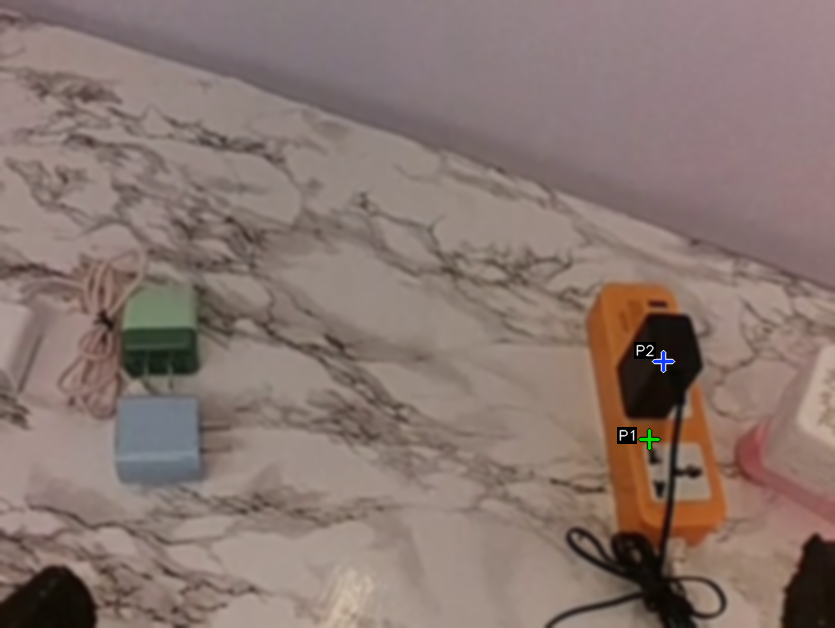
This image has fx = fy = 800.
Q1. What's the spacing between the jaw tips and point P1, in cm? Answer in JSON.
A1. {"result_cm": 32.9}

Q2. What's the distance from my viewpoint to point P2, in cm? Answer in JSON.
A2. {"result_cm": 37.5}

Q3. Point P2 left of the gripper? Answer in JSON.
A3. {"result": false}

